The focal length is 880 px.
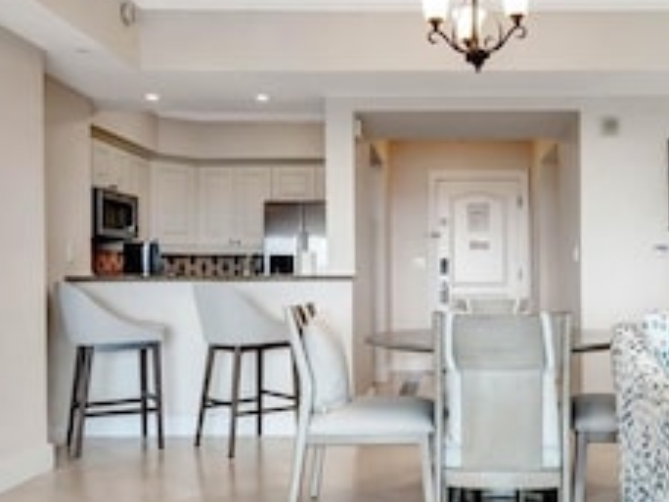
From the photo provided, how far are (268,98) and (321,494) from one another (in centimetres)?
280

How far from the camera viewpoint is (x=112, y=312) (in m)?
5.14

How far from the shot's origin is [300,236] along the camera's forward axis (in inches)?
299

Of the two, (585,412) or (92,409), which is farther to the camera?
(92,409)

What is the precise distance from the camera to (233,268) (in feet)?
27.0

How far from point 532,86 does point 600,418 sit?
2663 millimetres

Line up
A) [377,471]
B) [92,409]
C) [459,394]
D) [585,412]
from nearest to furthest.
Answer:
1. [459,394]
2. [585,412]
3. [377,471]
4. [92,409]

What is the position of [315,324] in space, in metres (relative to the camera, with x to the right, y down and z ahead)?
(-0.06, 0.30, 3.58)

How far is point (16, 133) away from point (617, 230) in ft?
11.5

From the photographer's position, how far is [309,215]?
766 centimetres

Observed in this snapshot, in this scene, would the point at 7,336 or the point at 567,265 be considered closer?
the point at 7,336

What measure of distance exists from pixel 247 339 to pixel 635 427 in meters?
2.84

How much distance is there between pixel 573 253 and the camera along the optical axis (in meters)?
6.01

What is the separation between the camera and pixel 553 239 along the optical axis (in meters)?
7.42

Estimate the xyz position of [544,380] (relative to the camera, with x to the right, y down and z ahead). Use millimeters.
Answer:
(649, 397, 2624)

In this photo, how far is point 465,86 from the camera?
5305 millimetres

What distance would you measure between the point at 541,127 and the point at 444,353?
13.8 ft

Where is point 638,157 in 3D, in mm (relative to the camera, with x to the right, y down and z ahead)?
(1989, -612, 5523)

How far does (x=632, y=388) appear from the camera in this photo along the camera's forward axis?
2329mm

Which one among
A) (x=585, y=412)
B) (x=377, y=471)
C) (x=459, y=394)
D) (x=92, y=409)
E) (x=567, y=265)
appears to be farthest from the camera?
(x=567, y=265)

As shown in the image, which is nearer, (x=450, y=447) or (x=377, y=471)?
(x=450, y=447)

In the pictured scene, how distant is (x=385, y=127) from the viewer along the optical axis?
6.58 meters

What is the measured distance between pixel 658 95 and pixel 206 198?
415cm
